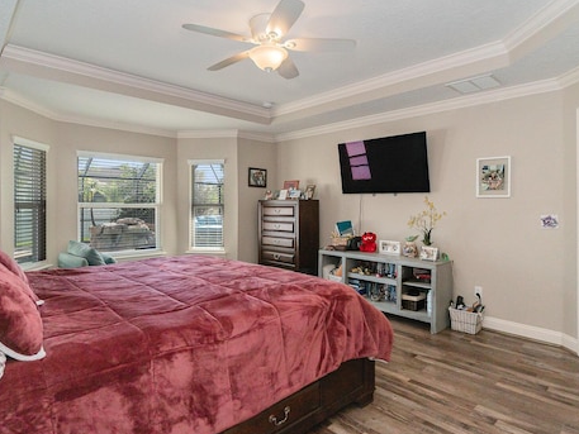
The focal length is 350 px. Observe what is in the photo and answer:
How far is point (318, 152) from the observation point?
5357mm

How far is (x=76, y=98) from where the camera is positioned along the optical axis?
12.1 ft

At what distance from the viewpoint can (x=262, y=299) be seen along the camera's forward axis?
6.76 feet

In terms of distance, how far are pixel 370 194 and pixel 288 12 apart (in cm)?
311

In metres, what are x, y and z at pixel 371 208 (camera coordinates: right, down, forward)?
(1.11, -0.13, 4.80)

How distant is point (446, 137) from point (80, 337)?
13.1 feet

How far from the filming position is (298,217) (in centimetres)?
507

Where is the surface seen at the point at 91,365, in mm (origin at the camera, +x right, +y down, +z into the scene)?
(-740, 551, 1319)

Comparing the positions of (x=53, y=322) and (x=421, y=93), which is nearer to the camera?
(x=53, y=322)

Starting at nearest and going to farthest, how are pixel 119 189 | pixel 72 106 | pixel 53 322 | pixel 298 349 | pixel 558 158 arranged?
1. pixel 53 322
2. pixel 298 349
3. pixel 558 158
4. pixel 72 106
5. pixel 119 189

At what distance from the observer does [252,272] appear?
2797 millimetres

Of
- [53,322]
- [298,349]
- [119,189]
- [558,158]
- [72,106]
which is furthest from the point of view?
[119,189]

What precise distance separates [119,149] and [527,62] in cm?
481

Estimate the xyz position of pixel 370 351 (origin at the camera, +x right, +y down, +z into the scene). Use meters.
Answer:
(0.53, 0.88, 2.38)

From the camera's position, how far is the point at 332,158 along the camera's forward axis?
17.0 feet

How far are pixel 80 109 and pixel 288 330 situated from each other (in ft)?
12.7

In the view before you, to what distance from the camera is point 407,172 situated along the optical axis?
4298mm

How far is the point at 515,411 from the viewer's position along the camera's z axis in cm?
237

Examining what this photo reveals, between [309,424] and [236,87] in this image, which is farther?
[236,87]

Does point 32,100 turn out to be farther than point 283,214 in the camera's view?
No

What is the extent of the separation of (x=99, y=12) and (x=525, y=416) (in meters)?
3.93

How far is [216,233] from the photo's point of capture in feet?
18.5

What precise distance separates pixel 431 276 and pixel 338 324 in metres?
1.99
